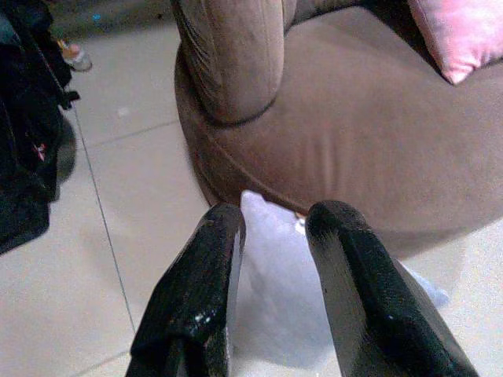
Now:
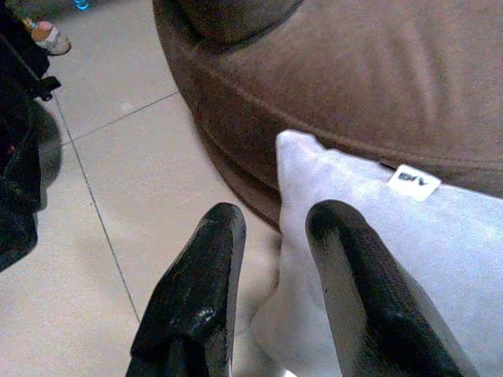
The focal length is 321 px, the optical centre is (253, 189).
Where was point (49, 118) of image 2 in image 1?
[68, 126]
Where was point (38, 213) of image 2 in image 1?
[52, 204]
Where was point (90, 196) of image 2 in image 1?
[96, 196]
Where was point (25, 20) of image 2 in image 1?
[59, 41]
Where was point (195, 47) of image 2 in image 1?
[201, 116]
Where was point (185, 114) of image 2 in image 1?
[180, 139]
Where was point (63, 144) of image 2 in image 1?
[77, 149]
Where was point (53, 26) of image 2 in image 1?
[81, 49]
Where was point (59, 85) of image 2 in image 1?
[78, 98]
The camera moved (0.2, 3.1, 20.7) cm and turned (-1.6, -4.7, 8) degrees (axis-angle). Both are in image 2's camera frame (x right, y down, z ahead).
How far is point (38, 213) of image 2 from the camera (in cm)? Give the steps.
Same point in image 1: (52, 204)
Lens distortion: small
With the camera's turn undone = (52, 204) rotated by (1.6, 4.7, -8) degrees = (90, 219)
Disparity in x = 90 − 38 = 52 px
Pixels from centre = 90 − 253 = -163 px
Depth = (focal length × move right − pixels from centre × move ahead) ÷ disparity = (321 × 0.2 − (-163) × 20.7) ÷ 52 = (64.2 − (-3374.1)) ÷ 52 = 3438.3 ÷ 52 = 66.1 cm
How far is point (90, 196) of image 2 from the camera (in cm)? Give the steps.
Same point in image 1: (96, 196)
Lens distortion: small
With the camera's turn undone = (96, 196) rotated by (1.6, 4.7, -8) degrees = (129, 206)
Disparity in x = 129 − 90 = 39 px
Pixels from centre = 129 − 253 = -124 px
Depth = (focal length × move right − pixels from centre × move ahead) ÷ disparity = (321 × 0.2 − (-124) × 20.7) ÷ 39 = (64.2 − (-2566.8)) ÷ 39 = 2631 ÷ 39 = 67.5 cm
